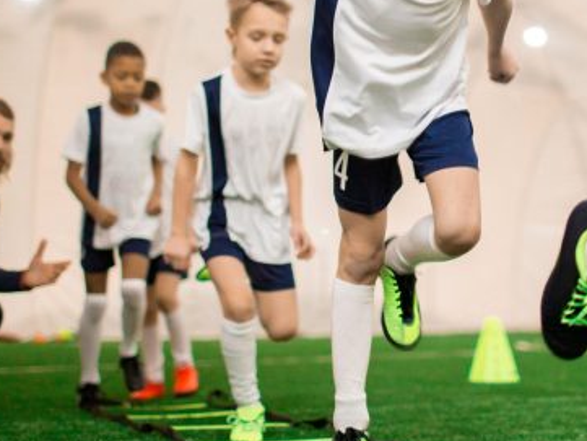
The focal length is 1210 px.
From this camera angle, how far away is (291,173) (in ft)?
17.2

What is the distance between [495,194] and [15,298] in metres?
6.04

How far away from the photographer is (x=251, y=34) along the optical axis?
4.96m

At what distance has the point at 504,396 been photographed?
611cm

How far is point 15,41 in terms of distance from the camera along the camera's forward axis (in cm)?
1375

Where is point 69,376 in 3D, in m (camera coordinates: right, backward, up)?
(-1.45, -8.19, -1.01)

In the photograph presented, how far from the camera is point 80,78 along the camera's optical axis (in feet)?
47.6

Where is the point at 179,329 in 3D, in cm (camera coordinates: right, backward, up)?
(-64, -707, -61)

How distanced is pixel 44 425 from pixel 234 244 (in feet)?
3.34

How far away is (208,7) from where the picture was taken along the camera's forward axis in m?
14.8

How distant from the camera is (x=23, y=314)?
14280mm

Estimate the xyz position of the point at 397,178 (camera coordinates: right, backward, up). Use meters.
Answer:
(0.30, -3.46, 0.12)

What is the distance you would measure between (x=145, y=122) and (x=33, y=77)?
7.61 metres

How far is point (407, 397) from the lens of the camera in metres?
6.13

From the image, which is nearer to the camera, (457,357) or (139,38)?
(457,357)

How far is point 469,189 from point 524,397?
298 cm

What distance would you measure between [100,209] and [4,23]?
771cm

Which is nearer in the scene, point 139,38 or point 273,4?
point 273,4

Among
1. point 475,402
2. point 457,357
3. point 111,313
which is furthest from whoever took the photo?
point 111,313

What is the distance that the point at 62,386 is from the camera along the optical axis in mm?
7291

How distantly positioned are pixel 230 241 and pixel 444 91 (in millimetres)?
1896

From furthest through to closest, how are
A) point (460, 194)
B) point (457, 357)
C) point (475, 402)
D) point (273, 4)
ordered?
point (457, 357), point (475, 402), point (273, 4), point (460, 194)

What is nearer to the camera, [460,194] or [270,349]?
[460,194]
